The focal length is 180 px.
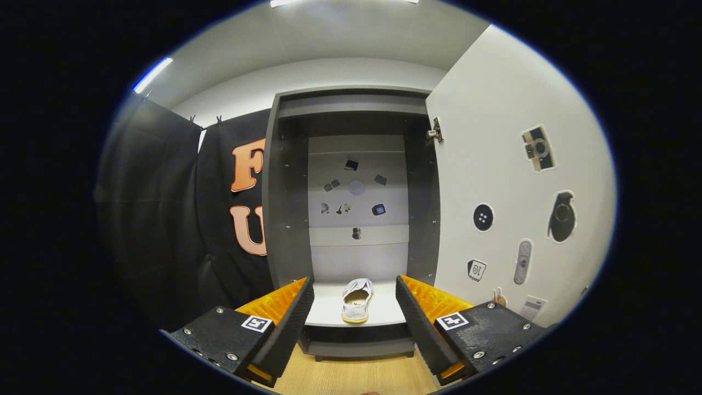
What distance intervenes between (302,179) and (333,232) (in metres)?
0.222

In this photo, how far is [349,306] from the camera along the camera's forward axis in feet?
1.139

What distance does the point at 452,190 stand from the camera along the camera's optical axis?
0.277m

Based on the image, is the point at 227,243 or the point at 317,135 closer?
the point at 317,135

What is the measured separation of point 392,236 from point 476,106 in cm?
51.1

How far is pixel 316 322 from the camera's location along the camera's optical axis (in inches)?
13.07

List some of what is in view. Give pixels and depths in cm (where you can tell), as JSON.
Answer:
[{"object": "open shoe cabinet", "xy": [285, 192], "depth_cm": 38.4}, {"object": "single white shoe", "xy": [357, 299]}, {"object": "wooden floor", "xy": [356, 376]}, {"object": "metal hinge", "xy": [435, 131], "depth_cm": 31.0}]

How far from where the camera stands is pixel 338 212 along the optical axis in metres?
0.599

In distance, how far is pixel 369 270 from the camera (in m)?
0.590

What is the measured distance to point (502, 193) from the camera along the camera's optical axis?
15.9cm

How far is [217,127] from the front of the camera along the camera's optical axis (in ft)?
2.771

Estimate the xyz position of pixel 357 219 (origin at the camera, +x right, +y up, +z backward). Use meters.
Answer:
(0.006, -0.055, -0.598)

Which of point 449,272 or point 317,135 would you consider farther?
point 317,135

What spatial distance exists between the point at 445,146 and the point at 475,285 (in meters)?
0.272

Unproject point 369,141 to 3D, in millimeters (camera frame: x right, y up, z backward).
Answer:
(49, 267, -621)

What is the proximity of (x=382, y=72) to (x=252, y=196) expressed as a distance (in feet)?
5.339

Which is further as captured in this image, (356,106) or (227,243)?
(227,243)

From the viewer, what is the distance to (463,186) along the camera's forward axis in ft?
0.807
